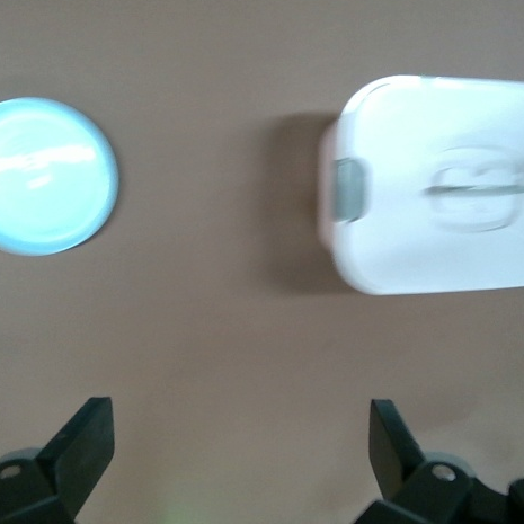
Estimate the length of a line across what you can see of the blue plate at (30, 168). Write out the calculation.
Physical size ≈ 18.6 cm
Edge pixels: (3, 101), (58, 252)
Size in pixels = √((58 - 3)² + (252 - 101)²) = 161 px
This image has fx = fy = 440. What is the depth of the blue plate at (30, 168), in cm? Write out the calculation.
Distance = focal length · physical size / size in pixels = 440 · 18.6 / 161 = 50.8 cm
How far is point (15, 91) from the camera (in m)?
0.518
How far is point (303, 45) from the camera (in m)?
0.575
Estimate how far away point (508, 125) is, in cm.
49.4
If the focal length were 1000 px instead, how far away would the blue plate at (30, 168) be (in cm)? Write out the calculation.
Distance = focal length · physical size / size in pixels = 1000 · 18.6 / 161 = 115.5 cm
